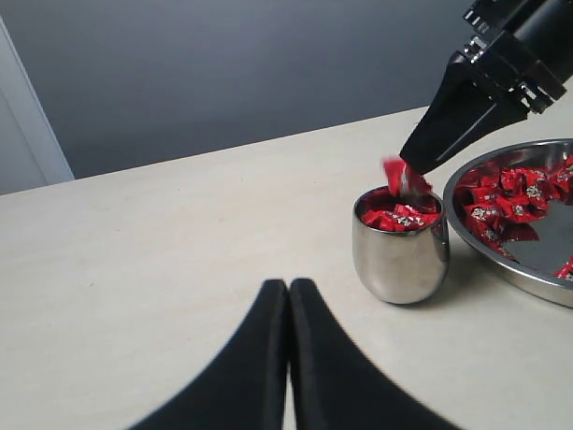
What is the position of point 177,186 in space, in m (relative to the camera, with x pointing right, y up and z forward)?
(-0.151, 0.040, 0.634)

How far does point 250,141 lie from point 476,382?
0.752 meters

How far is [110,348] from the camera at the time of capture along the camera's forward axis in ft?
1.303

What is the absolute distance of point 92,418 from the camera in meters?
0.342

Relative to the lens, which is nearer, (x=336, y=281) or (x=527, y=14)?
(x=527, y=14)

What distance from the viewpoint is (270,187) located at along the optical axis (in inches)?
23.37

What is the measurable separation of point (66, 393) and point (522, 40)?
1.321ft

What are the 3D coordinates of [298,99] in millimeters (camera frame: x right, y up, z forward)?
(26, 244, 961)

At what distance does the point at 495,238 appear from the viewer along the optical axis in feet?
1.394

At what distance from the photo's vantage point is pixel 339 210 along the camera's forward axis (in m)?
0.523

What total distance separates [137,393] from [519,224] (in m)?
0.363

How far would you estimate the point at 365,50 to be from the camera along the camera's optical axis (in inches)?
36.74

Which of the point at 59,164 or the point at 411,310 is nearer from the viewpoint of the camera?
the point at 411,310

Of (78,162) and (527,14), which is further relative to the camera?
(78,162)

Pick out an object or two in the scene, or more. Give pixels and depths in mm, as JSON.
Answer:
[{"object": "cup", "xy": [401, 254], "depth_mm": 351}, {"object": "bowl", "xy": [522, 274], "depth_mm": 350}]

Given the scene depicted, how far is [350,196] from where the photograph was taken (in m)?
0.547

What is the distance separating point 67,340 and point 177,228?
0.173 meters

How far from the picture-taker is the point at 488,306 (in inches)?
14.69
